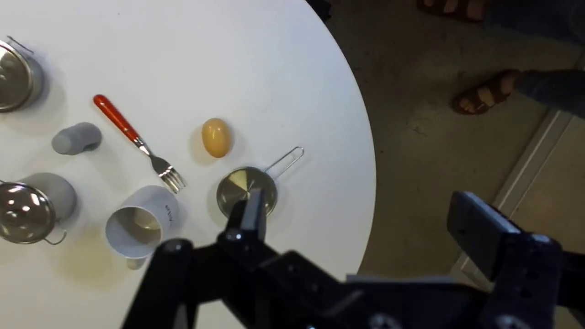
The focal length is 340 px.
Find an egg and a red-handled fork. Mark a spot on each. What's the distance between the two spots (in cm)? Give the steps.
Egg: at (216, 135), depth ≈ 50.4 cm
Red-handled fork: at (163, 168), depth ≈ 55.4 cm
Gap across the image ≈ 11.1 cm
Depth gap = 55.4 − 50.4 = 5.0 cm
Distance = √(gap across the image² + depth gap²) = √(11.1² + 5.0²) = 12.2 cm
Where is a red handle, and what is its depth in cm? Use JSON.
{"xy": [102, 102], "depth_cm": 51.5}
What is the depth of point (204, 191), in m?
0.571
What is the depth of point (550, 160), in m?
1.356
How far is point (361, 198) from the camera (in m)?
0.594
